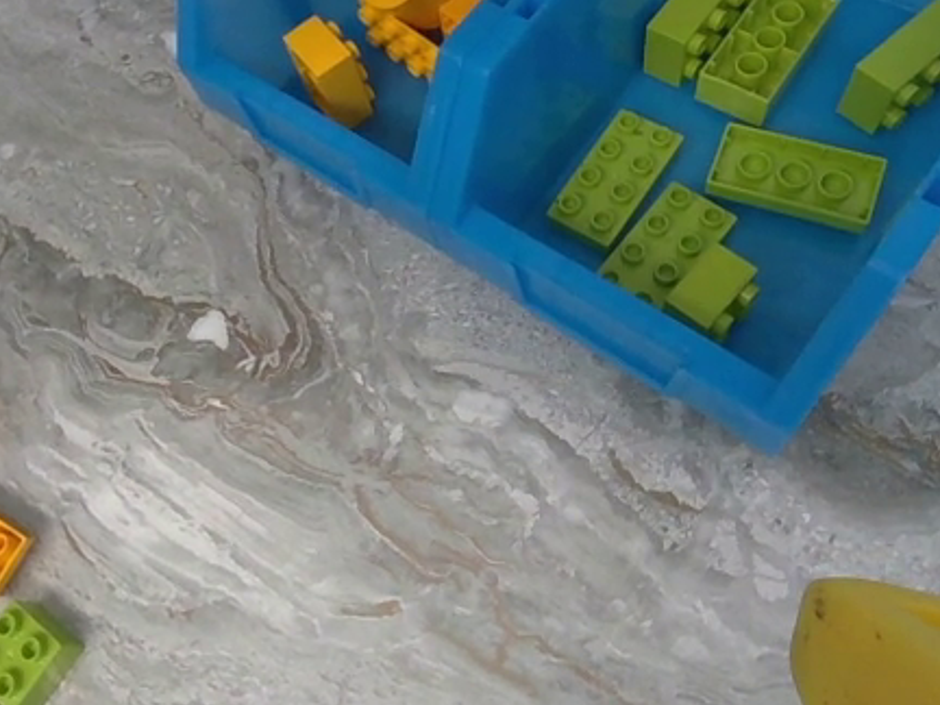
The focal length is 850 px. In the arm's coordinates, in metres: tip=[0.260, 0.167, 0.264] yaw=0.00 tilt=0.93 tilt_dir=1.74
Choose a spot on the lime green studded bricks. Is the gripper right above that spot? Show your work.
Lime green studded bricks: pixel (758, 109)
Spot straight below the gripper: (532, 698)
Error right in the image ≈ 0.121 m
Error up in the image ≈ 0.226 m
Image right, in the arm's axes = (cos(yaw), sin(yaw)) = (cos(0.00), sin(0.00)) = (1.000, 0.000)
Image up, in the arm's axes = (-sin(yaw), cos(yaw)) = (0.000, 1.000)
Move = error right × image right + error up × image up = 0.121 × (1.000, 0.000) + 0.226 × (0.000, 1.000) = (0.121, 0.226) m
Target = tip + move = (0.260, 0.167) + (0.121, 0.226) = (0.381, 0.393) m
Distance to move = √(0.121² + 0.226²) = 0.256 m
Lined up (within 0.02 m)? 0.256 ≥ 0.02, so no
